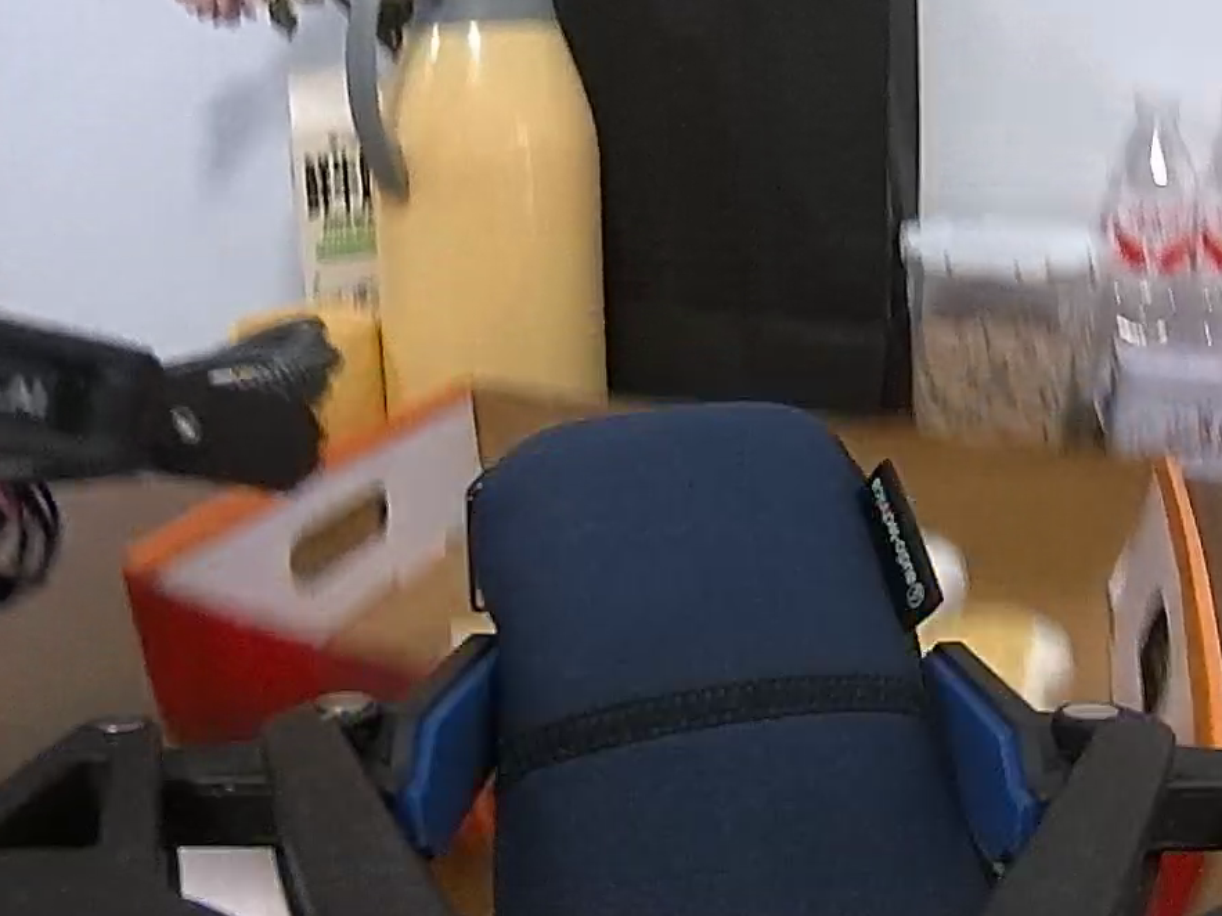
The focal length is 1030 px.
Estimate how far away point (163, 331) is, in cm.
101.1
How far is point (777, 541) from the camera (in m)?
0.139
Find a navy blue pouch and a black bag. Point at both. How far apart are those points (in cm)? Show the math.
Navy blue pouch: at (720, 761), depth ~ 11.2 cm
Black bag: at (743, 56), depth ~ 62.0 cm
Difference in the image plane ~ 26.4 cm
Depth difference = 62.0 - 11.2 = 50.8 cm
Straight-line distance = sqrt(difference in the image plane**2 + depth difference**2) = sqrt(26.4**2 + 50.8**2) = 57.3 cm
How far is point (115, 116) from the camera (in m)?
0.958
